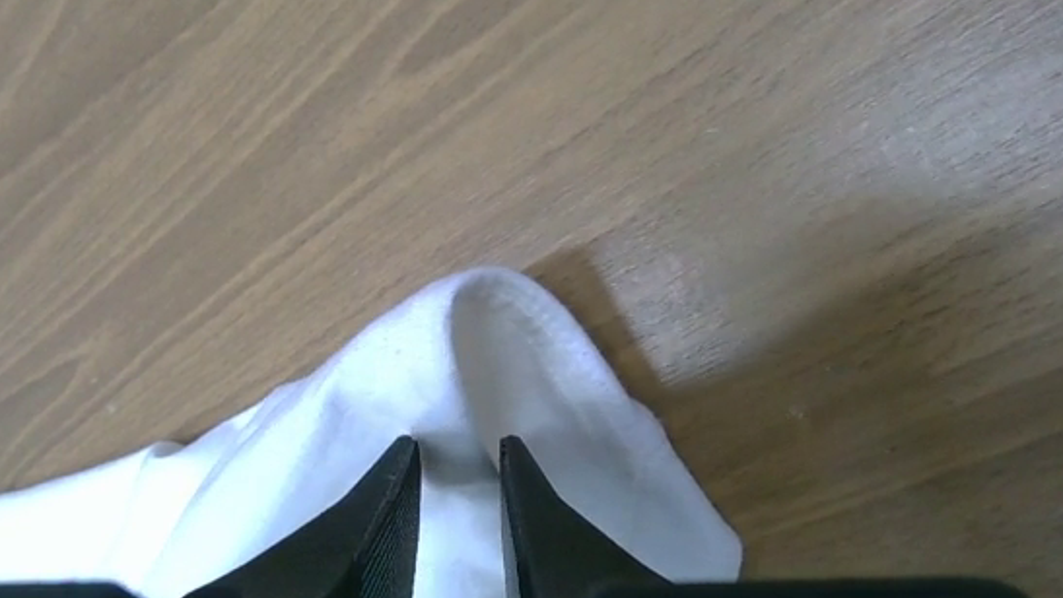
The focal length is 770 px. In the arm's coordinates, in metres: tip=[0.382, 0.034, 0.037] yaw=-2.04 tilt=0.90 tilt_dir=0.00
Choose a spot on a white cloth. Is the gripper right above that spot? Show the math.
White cloth: pixel (479, 360)
Going straight down, the gripper lands at: (456, 456)
Error right in the picture ~ 0.005 m
Error up in the picture ~ 0.019 m
Picture right, in the arm's axes = (cos(yaw), sin(yaw)) = (cos(-2.04), sin(-2.04)) = (-0.452, -0.892)
Picture up, in the arm's axes = (-sin(yaw), cos(yaw)) = (0.892, -0.452)
Move = error right * picture right + error up * picture up = 0.005 * (-0.452, -0.892) + 0.019 * (0.892, -0.452) = (0.015, -0.013) m
Goal = tip + move = (0.382, 0.034) + (0.015, -0.013) = (0.397, 0.021) m
Length of the move = sqrt(0.015**2 + (-0.013)**2) = 0.01985 m
Lined up (within 0.02 m)? 0.01985 < 0.02, so yes
